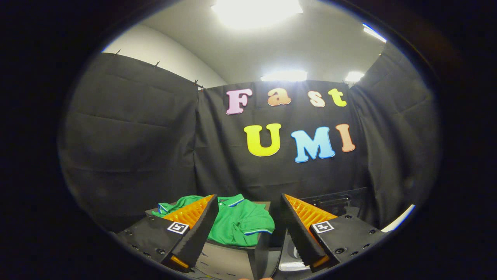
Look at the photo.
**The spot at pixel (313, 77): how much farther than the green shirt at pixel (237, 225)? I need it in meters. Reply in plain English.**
Estimated 2.139 m.

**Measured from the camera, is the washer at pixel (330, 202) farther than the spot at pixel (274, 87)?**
Nope

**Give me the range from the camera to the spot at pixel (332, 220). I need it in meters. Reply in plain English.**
0.064 m.

